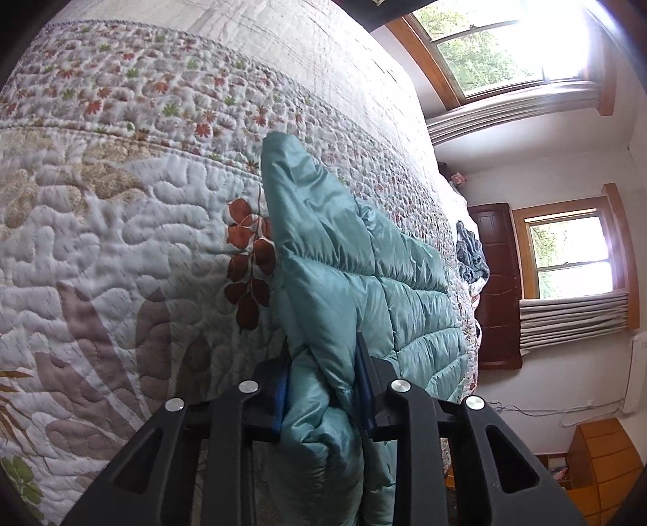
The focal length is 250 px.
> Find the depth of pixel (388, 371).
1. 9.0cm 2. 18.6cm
1. 9.0cm
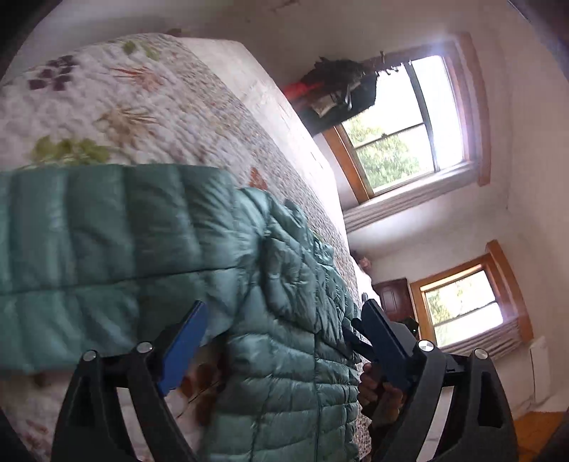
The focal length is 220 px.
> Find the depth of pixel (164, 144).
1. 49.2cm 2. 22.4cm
2. 22.4cm
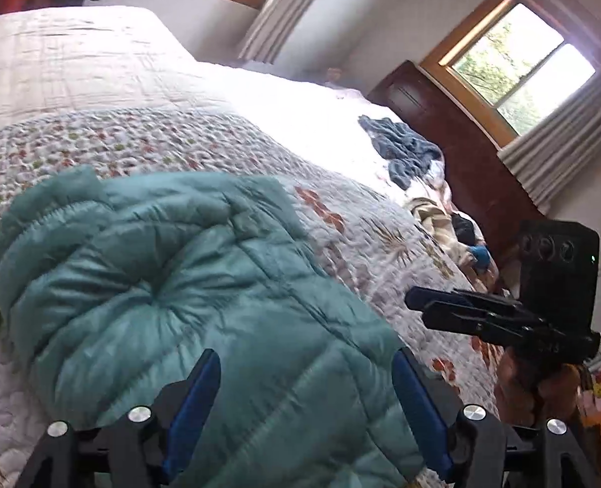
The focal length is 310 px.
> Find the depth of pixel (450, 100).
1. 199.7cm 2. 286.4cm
1. 199.7cm
